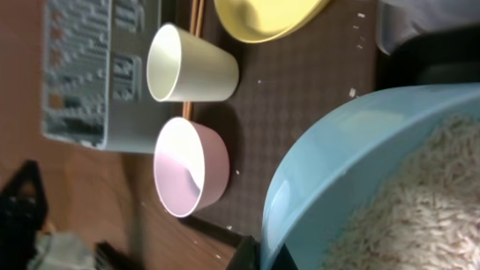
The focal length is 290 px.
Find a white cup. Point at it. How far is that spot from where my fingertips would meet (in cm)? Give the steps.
Where the fingertips would meet: pixel (258, 260), depth ≈ 9.5 cm
White cup: pixel (193, 73), depth ≈ 28.2 cm
Forward = object depth - fingertip depth = 28.2 - 9.5 = 18.7 cm
Right of the fingertips ≈ -6.4 cm
Down from the fingertips ≈ -11.5 cm
Distance = √(forward² + right² + down²) = √(18.7² + (-6.4)² + (-11.5)²) = 22.9 cm
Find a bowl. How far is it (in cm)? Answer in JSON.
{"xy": [191, 161], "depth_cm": 39.8}
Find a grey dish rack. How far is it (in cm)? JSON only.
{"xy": [87, 85], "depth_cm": 72.2}
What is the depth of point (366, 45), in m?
0.23
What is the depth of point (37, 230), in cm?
41.0
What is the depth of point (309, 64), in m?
0.26
